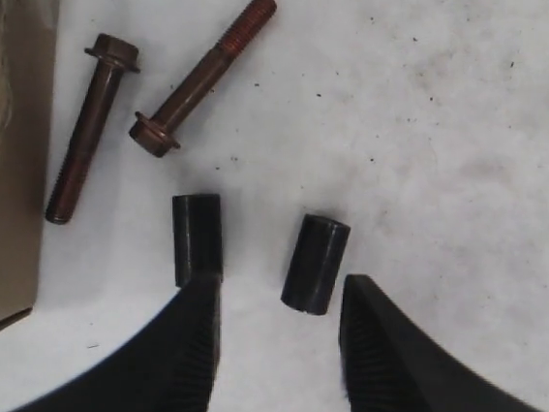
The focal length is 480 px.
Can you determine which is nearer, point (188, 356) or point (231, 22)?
point (188, 356)

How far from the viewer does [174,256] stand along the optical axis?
175 mm

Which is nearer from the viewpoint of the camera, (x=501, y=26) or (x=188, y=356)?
(x=188, y=356)

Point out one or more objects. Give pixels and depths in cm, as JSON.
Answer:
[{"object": "cardboard box", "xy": [10, 192], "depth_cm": 16.4}]

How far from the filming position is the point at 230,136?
7.15 inches

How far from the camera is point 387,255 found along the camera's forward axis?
0.182 meters

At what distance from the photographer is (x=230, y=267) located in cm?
18.4

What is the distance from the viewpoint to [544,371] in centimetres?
18.3

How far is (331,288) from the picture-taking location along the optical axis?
17.1 centimetres

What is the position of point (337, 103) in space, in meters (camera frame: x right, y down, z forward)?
(0.024, -0.039, 0.180)

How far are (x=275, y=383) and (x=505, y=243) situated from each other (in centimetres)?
10.1

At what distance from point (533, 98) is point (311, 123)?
3.26 inches

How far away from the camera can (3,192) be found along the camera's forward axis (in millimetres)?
160

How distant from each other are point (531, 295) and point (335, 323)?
0.240 ft

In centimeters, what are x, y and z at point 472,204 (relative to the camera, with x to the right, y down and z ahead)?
(7.4, -0.1, 18.0)

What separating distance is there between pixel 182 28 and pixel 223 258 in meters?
0.089

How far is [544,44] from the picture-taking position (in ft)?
0.579
